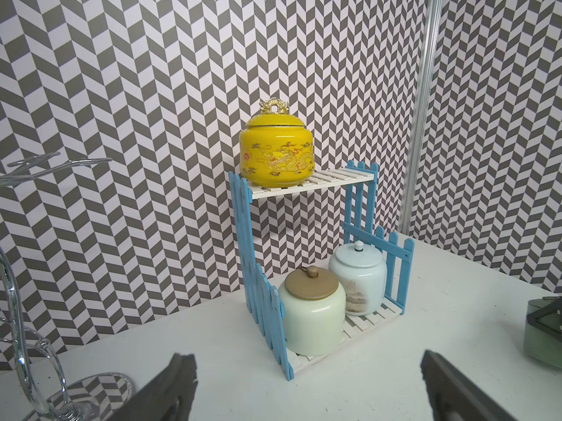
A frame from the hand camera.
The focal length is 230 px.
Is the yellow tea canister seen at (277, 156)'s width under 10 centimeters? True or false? false
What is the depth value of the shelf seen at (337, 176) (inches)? around 19.5 inches
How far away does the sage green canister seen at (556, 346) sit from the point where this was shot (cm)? around 36.4 centimeters
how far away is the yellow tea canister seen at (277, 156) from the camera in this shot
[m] around 0.369 meters
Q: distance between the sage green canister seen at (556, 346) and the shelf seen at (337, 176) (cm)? around 43.8 centimeters
